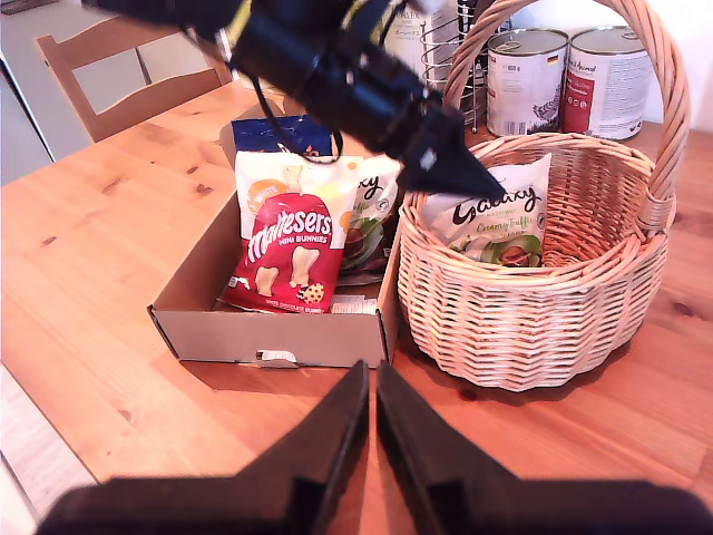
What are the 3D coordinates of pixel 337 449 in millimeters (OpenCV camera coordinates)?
(-5, 31, 86)

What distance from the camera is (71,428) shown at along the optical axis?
0.415 metres

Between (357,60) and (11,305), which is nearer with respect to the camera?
(357,60)

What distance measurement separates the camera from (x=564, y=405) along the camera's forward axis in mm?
373

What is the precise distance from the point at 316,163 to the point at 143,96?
0.700 m

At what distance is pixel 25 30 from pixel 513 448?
2231 mm

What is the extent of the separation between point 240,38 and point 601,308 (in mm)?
275

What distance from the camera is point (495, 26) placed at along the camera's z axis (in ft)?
1.017

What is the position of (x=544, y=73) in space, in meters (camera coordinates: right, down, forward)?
(0.227, -0.249, 0.639)

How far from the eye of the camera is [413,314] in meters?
0.381

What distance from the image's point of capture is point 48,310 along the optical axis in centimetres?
54.5

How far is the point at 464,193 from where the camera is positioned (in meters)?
0.350

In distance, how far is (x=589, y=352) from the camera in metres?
0.349

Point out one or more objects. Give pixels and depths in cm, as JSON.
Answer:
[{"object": "wooden chair", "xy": [145, 104], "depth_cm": 101.5}, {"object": "cardboard box", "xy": [224, 334], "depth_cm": 41.1}, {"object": "white-green Galaxy bag", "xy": [502, 212], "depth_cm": 40.9}, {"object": "woven basket", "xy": [524, 318], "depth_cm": 32.4}]

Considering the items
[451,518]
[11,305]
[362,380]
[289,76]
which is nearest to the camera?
[451,518]

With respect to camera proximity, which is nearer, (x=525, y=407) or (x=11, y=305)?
(x=525, y=407)

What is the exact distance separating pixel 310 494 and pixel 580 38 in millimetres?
721

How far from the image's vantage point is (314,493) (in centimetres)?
6.6
